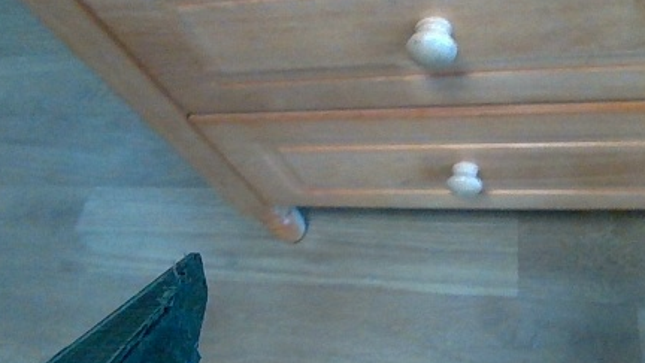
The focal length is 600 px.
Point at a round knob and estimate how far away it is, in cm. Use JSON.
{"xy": [433, 47], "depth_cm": 28.6}
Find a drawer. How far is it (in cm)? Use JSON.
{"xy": [632, 154], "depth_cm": 38.7}
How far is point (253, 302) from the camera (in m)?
0.611
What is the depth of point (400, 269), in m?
0.592
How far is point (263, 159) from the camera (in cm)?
45.6
